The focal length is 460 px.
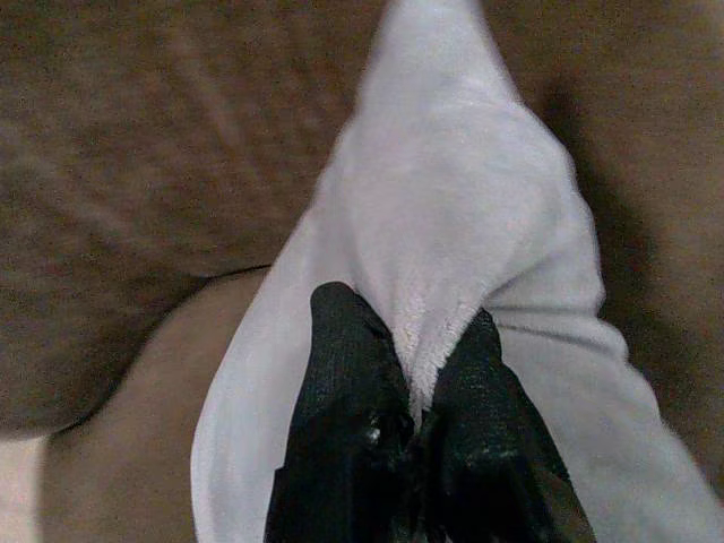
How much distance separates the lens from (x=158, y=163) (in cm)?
40.2

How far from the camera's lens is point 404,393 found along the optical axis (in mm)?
63

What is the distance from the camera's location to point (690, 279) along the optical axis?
222mm

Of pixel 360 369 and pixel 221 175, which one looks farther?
pixel 221 175

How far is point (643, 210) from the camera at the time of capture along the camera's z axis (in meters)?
0.230

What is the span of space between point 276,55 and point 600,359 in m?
0.302

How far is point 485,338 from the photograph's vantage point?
0.069m

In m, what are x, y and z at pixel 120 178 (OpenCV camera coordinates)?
(-0.219, -0.082, 0.414)

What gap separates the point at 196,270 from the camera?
0.523 meters

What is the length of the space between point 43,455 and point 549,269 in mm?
698

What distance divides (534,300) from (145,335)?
0.582m

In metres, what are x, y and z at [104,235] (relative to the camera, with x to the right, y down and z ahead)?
(-0.257, -0.033, 0.457)

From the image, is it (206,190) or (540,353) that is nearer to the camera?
(540,353)

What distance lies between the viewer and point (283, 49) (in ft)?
1.049

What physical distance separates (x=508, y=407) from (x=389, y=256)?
0.034 m

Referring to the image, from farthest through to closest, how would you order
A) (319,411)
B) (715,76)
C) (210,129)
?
(210,129), (715,76), (319,411)

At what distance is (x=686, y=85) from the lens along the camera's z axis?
20.5 centimetres

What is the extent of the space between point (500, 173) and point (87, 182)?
43.0cm

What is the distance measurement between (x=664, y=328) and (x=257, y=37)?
0.314 meters

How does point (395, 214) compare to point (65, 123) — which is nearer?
point (395, 214)

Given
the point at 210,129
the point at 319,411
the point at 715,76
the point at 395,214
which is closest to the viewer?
the point at 319,411

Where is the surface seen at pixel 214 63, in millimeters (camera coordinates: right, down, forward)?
(-110, -153, 340)

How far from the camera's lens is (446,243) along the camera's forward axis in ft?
0.257
